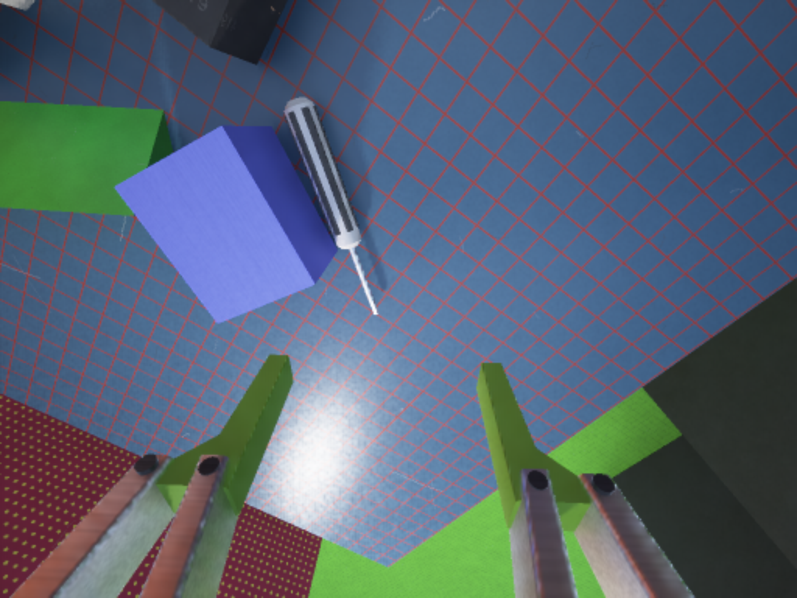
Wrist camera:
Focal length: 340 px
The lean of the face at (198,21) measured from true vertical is 90°.
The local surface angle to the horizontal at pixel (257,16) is 90°.
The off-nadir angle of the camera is 27°.
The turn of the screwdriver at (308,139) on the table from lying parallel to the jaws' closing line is 72°.
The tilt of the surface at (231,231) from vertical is 90°.
